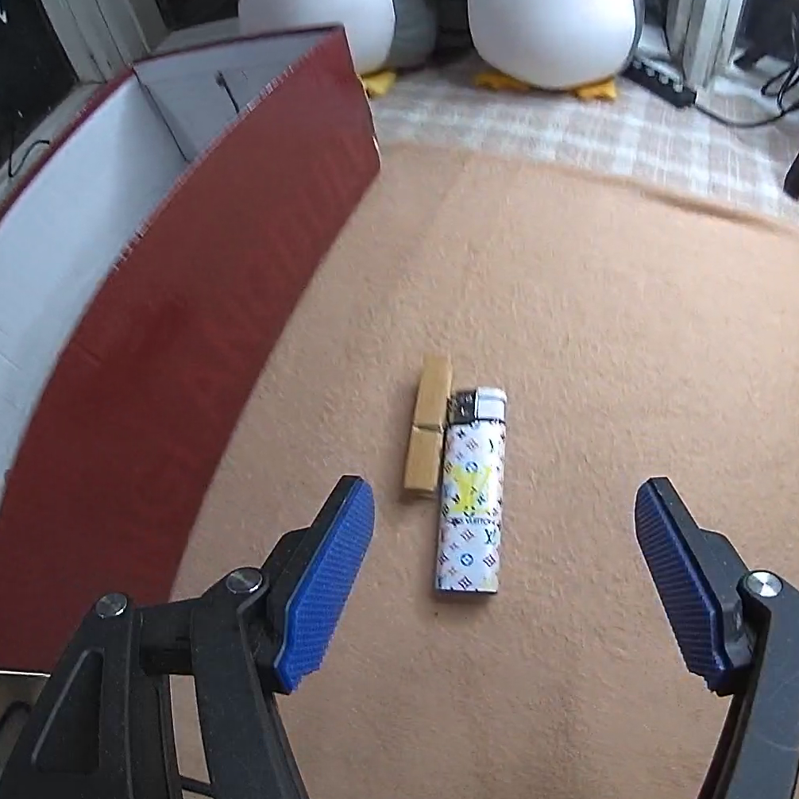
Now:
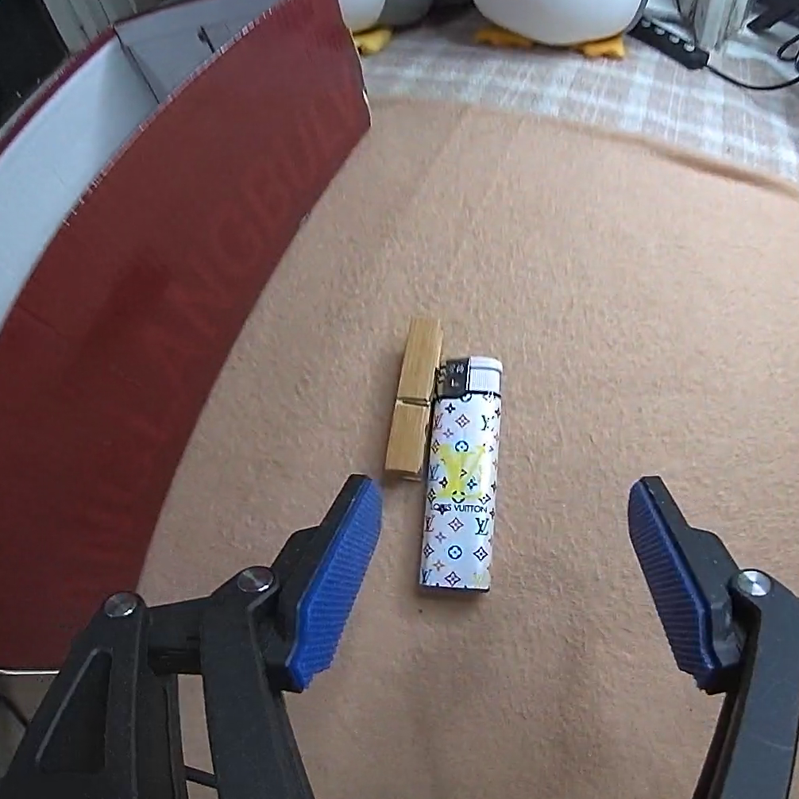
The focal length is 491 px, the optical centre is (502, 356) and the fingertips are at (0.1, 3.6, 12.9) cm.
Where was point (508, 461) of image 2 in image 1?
[513, 480]
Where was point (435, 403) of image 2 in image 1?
[447, 429]
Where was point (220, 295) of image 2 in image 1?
[247, 330]
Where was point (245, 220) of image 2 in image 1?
[269, 260]
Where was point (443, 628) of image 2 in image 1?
[456, 629]
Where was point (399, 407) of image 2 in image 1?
[415, 433]
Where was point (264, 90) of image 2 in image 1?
[287, 143]
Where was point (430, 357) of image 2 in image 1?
[442, 389]
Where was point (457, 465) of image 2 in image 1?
[468, 484]
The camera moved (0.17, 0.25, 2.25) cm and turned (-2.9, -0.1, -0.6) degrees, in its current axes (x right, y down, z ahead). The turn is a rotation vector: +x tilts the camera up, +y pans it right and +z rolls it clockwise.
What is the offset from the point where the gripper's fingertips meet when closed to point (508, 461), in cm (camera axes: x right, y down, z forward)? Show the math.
Same point in image 1: (513, 480)
Lens distortion: small
Corrected for the turn = (513, 480) rotated by (2.9, 0.1, 0.6) degrees = (513, 454)
Shift in y = 454 - 461 = -7 px, too small to triangulate
Depth ≈ 17.0 cm
Right of the camera = (x - centre x) × depth / focal length = (508 - 502) × 17.0 / 491 = 0.2 cm
Down from the camera = (y - centre y) × depth / focal length = (461 - 356) × 17.0 / 491 = 3.6 cm
Offset = (right, down, depth) - fingertips = (0.2, 3.6, 17.0) - (0.1, 3.6, 12.9) = (0.1, 0.0, 4.1) cm
Is that point where the fingertips would close? no
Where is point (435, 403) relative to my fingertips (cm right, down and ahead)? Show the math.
Same point in image 1: (447, 429)
Lens distortion: too large to triangulate
Depth ≈ 17.2 cm
Right of the camera = (x - centre x) × depth / focal length = (435 - 502) × 17.2 / 491 = -2.3 cm
Down from the camera = (y - centre y) × depth / focal length = (403 - 356) × 17.2 / 491 = 1.6 cm
Offset = (right, down, depth) - fingertips = (-2.3, 1.6, 17.2) - (0.1, 3.6, 12.9) = (-2.4, -2.0, 4.3) cm
Is that point where the fingertips would close? no
